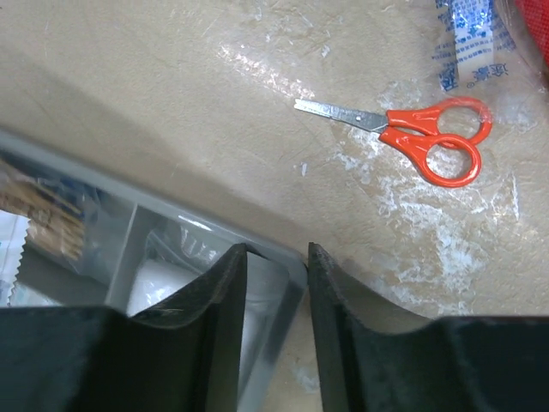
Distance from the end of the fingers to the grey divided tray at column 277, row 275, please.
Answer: 0.03 m.
